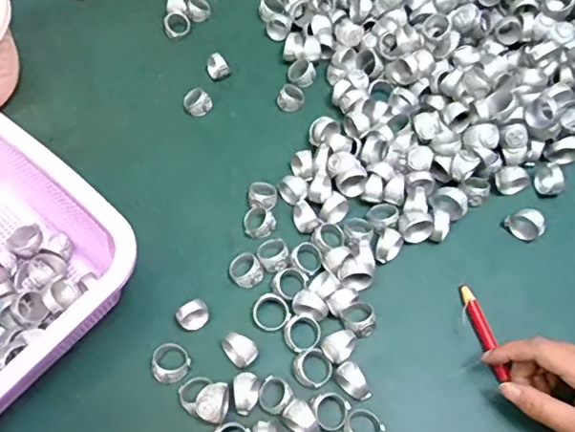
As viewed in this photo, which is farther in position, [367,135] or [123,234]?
[367,135]

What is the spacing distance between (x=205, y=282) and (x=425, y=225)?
0.589 feet

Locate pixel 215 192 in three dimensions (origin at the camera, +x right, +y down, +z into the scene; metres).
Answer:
(-0.063, -0.020, 0.484)

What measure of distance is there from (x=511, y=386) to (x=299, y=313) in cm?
15.3

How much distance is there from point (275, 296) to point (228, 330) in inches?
1.69

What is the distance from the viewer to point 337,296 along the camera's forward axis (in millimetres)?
413

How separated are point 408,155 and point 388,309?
13.1 cm

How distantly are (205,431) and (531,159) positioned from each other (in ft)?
1.129

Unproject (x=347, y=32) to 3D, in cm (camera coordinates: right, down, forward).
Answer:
(5.5, -17.0, 51.1)

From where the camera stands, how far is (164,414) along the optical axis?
390mm

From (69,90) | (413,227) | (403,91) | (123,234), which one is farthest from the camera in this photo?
(69,90)

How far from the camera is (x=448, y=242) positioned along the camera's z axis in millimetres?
446

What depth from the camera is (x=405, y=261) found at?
0.437 metres

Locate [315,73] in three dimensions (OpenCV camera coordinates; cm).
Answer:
(2.7, -13.8, 53.6)

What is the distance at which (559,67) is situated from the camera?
1.556 ft

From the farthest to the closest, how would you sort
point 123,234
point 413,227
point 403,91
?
point 403,91
point 413,227
point 123,234

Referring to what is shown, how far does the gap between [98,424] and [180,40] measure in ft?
1.222

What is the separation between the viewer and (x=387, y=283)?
1.402 feet

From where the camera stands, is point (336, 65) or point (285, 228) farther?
point (336, 65)

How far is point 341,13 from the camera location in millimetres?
546

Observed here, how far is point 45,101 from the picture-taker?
1.758ft

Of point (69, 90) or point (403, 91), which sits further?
point (69, 90)

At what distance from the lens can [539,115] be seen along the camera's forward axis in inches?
17.99
